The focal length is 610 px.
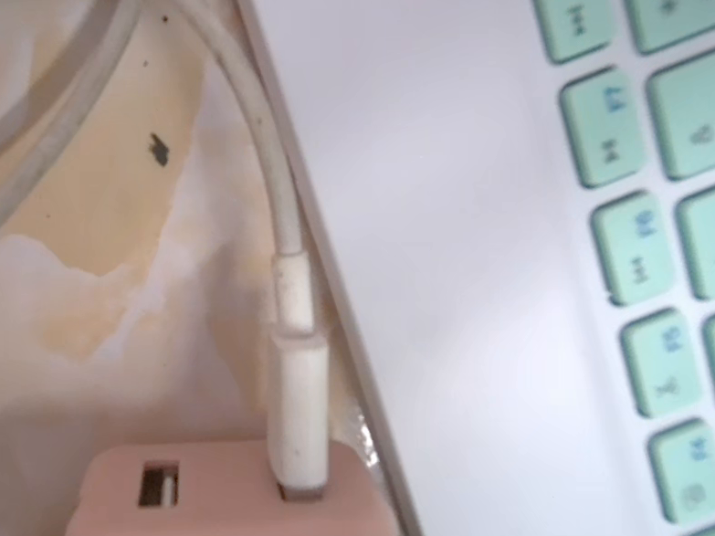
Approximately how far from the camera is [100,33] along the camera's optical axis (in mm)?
81

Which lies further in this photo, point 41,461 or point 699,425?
point 699,425

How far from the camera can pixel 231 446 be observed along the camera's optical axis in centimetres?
8.7

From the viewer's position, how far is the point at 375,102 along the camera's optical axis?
0.087 meters

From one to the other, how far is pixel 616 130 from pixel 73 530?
8.8 centimetres

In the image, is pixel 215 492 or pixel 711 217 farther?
pixel 711 217

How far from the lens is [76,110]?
81mm

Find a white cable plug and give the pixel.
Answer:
(299, 403)

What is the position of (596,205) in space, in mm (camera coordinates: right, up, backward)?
(32, 8, -99)

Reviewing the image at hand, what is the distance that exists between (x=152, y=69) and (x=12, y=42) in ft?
0.066

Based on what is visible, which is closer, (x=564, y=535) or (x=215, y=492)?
(x=215, y=492)

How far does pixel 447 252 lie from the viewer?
93 millimetres

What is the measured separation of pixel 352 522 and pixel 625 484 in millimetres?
51

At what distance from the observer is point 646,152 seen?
0.327ft

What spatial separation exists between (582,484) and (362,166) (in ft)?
0.187

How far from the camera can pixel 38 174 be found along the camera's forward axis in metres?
0.081

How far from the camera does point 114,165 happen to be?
0.084 meters

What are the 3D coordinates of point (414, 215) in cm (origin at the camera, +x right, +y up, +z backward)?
(0.7, 0.7, -9.1)
